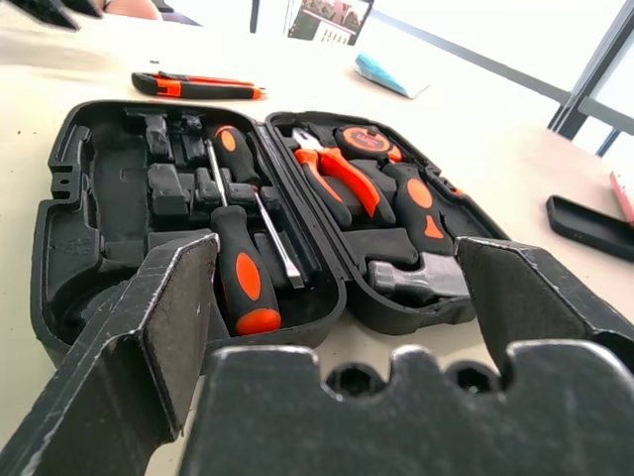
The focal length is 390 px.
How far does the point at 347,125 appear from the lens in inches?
15.80

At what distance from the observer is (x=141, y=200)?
248 mm

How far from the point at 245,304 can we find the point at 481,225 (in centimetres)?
20.4

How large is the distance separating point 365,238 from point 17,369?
189mm

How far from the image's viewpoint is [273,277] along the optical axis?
0.696ft

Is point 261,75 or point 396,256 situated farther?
point 261,75

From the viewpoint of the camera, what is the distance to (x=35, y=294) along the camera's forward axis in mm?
158

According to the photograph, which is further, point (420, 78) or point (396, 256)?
point (420, 78)

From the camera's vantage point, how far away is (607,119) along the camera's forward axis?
79.2 cm

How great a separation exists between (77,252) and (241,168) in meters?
0.128

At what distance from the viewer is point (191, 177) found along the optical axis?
27.7cm

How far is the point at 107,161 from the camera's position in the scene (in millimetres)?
272

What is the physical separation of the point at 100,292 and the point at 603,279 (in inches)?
15.16

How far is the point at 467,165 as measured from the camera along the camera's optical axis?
46.6 centimetres

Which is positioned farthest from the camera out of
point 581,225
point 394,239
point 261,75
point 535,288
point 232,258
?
point 261,75

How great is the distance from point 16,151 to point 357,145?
26.7 cm

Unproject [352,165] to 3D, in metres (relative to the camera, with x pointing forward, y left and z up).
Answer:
(0.330, -0.032, 0.057)

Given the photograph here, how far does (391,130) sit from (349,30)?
749 millimetres

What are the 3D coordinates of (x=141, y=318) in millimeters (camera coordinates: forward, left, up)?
(60, 27, -13)

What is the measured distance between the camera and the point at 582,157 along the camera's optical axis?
59.8cm

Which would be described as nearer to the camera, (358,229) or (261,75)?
(358,229)

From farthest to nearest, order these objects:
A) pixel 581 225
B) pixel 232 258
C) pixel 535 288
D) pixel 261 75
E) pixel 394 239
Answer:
1. pixel 261 75
2. pixel 581 225
3. pixel 394 239
4. pixel 232 258
5. pixel 535 288

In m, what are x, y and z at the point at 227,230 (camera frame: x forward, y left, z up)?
(0.224, 0.050, 0.002)
